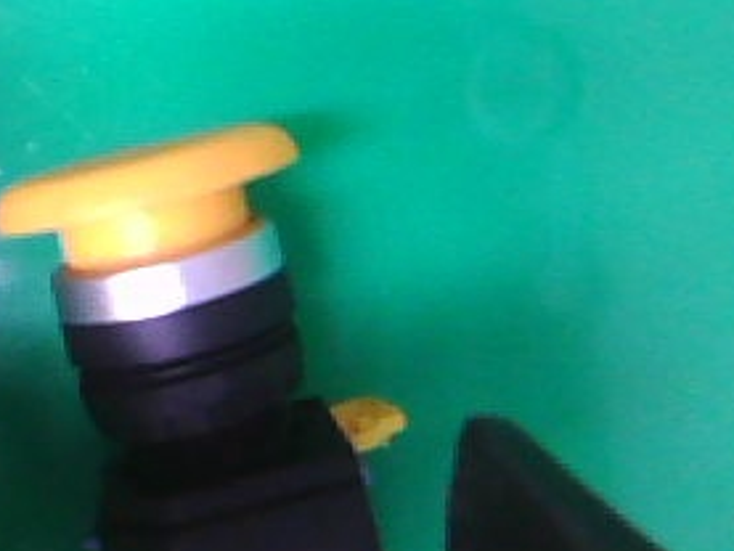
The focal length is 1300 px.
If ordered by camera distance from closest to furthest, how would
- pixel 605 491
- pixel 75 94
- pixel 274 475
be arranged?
pixel 274 475
pixel 75 94
pixel 605 491

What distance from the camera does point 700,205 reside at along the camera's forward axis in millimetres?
196

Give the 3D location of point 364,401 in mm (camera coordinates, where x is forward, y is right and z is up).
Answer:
(184, -1, -17)

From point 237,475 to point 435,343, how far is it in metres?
0.04

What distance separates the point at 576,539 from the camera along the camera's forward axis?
9.6 centimetres

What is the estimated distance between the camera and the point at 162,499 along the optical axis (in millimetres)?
154

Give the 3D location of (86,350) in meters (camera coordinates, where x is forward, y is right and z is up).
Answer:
(0.155, -0.034, -0.009)

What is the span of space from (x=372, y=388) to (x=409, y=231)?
2.3cm

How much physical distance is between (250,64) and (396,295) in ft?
0.13

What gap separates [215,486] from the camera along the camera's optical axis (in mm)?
154

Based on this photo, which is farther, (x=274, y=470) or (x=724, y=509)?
(x=724, y=509)

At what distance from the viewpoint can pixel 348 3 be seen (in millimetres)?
184

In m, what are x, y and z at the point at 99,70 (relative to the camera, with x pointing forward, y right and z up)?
(0.176, -0.037, 0.028)

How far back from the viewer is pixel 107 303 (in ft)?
0.49

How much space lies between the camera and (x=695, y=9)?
194mm

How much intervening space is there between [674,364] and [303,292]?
2.14 inches

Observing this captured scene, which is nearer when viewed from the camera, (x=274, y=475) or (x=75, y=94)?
(x=274, y=475)

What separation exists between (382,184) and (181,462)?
2.09 inches

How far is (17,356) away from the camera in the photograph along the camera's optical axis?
0.575 ft

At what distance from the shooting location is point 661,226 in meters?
0.20

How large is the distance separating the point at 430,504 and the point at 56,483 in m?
0.05

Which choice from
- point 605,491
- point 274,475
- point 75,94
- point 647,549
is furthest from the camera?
point 605,491

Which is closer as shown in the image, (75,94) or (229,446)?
(229,446)
